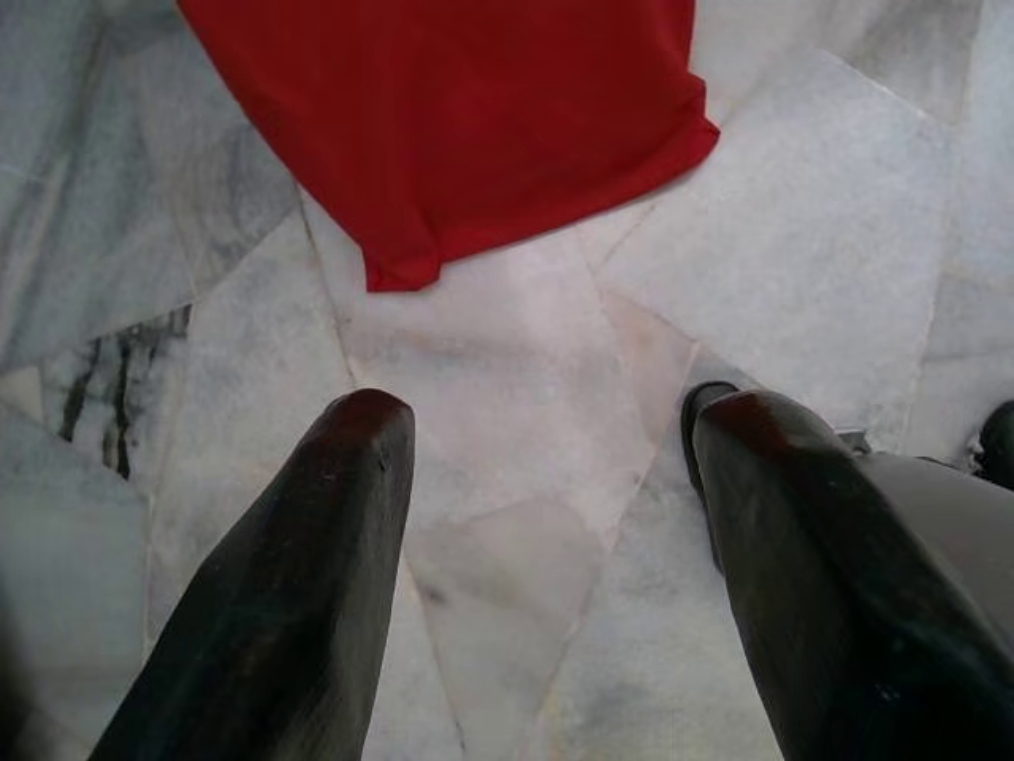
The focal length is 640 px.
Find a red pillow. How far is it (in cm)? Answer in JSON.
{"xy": [455, 127], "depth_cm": 48.2}
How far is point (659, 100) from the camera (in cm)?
51.8
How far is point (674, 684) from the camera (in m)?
0.630
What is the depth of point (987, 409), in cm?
59.1
